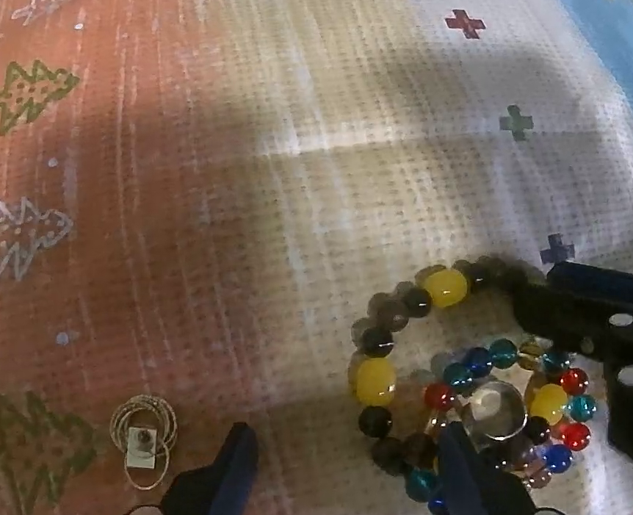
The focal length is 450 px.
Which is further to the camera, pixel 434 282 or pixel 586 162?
pixel 586 162

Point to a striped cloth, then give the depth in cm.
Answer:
(266, 134), 14.9 cm

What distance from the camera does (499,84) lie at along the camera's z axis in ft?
0.562

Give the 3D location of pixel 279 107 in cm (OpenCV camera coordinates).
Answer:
(-1.3, -5.3, 15.4)

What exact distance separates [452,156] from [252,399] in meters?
0.107

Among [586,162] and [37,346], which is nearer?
[37,346]

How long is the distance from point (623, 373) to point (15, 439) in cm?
15.8

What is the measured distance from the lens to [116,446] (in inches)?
4.20

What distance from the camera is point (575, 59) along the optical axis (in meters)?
0.187

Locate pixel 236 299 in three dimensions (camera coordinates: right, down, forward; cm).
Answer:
(-2.3, 1.2, 12.8)

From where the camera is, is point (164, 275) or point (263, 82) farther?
point (263, 82)

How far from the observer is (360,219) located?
14.1cm

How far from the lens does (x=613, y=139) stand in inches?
6.71

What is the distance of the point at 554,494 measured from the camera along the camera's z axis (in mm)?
115

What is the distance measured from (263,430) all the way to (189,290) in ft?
0.148

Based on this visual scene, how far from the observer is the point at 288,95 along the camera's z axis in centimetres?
15.6

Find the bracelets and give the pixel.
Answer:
(457,384)

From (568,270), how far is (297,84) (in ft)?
0.373

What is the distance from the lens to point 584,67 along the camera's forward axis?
186 mm
